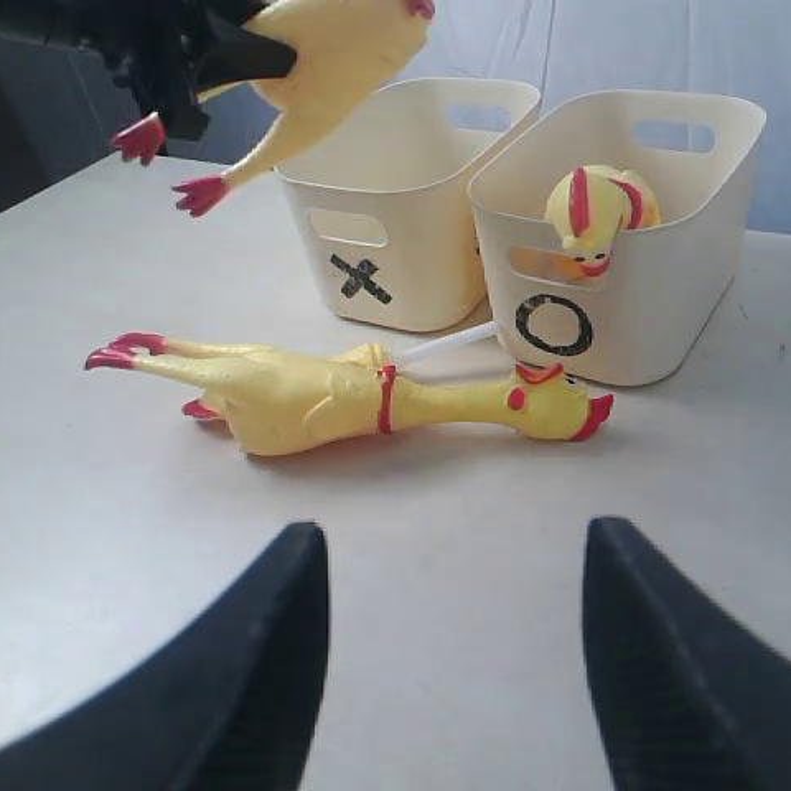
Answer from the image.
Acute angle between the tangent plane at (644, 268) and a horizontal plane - 84 degrees
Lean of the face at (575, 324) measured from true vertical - 5 degrees
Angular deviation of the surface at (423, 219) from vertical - 7 degrees
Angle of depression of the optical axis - 38 degrees
